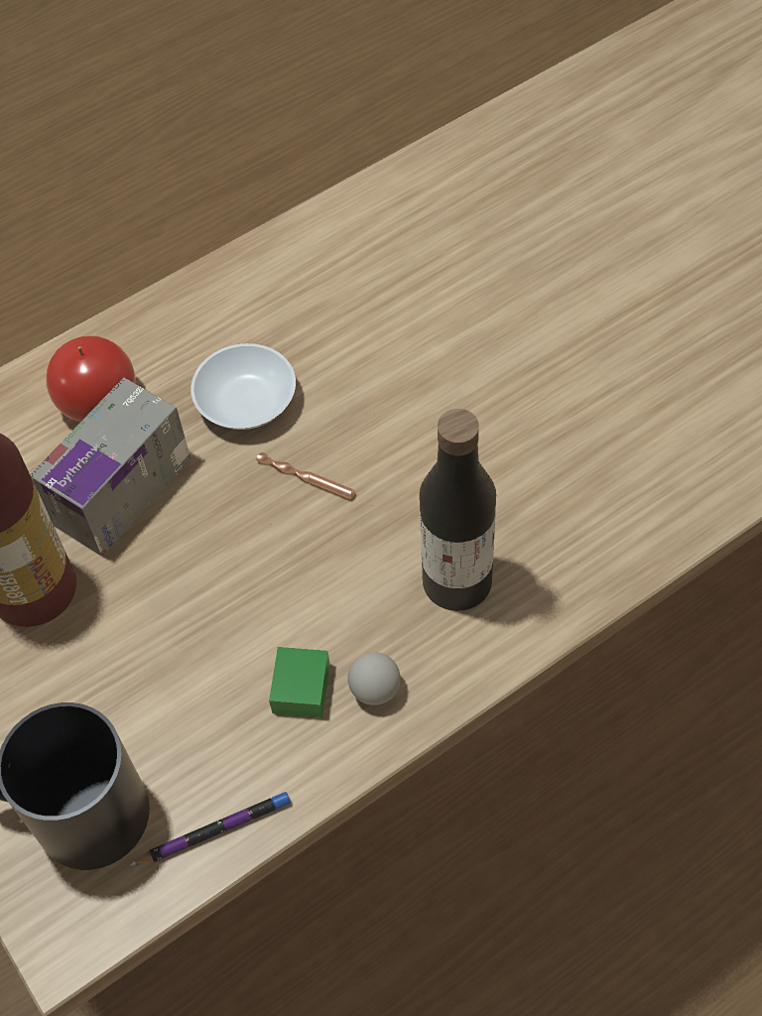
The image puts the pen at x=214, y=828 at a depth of 1.11 metres.
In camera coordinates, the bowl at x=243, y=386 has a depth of 1.34 metres.
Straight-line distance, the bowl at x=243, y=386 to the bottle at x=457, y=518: 0.34 metres.
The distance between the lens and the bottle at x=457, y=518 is 1.09 metres.
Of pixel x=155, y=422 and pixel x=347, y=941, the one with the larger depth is pixel x=347, y=941.
